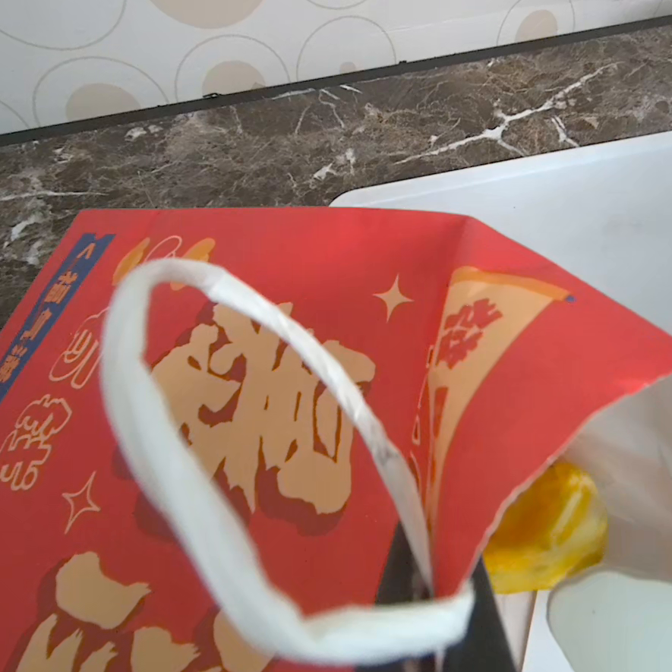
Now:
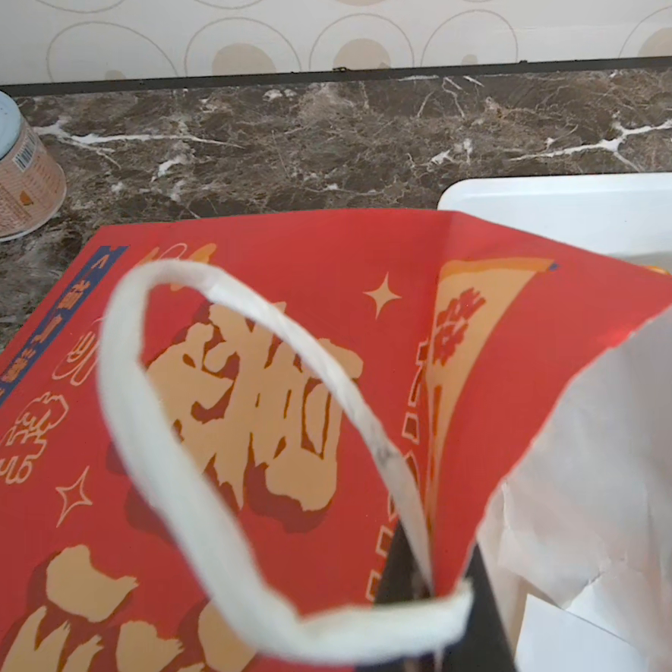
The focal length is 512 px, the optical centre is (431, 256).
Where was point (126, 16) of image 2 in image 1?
out of view
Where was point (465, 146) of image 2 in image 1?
[348, 156]
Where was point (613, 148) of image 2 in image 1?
[497, 136]
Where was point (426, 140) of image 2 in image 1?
[306, 156]
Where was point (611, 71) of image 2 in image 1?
[488, 60]
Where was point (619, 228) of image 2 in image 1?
[509, 214]
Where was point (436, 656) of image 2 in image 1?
on the gripper
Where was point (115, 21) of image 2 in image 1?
out of view
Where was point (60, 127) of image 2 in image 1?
out of view
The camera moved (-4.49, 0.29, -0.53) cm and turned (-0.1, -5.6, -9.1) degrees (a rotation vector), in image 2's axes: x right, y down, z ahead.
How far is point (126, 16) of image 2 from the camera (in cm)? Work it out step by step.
In image 1: out of view, so can't triangulate
Depth by eye ≈ 42.6 cm
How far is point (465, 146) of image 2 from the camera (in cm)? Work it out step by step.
In image 1: (348, 156)
Lens distortion: small, but non-square pixels can throw off triangulation
Depth by eye ≈ 45.0 cm
